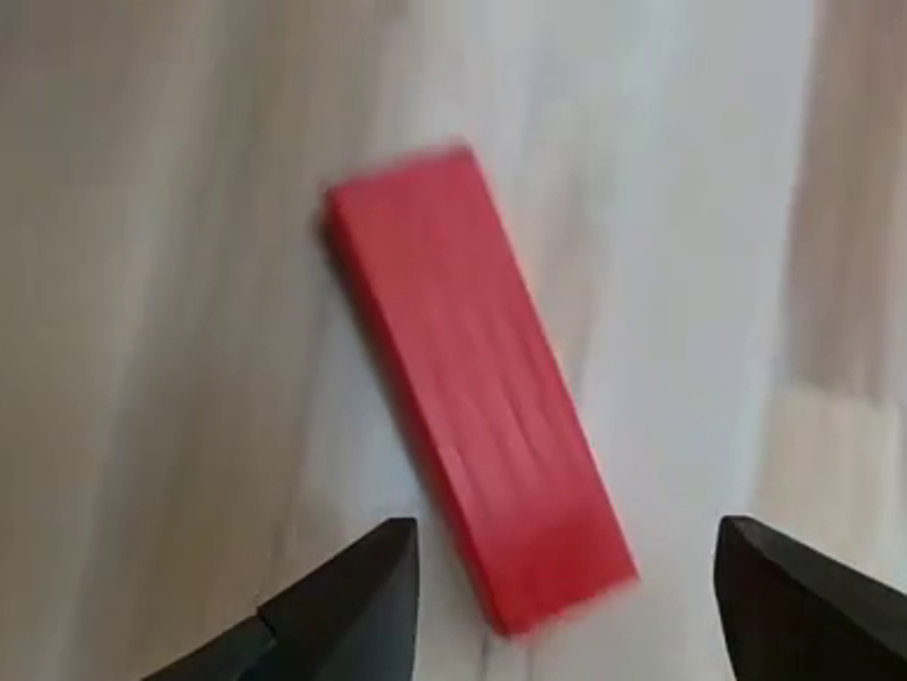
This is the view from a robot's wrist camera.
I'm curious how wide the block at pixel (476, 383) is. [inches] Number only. 1.2
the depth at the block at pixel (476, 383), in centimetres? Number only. 14.1
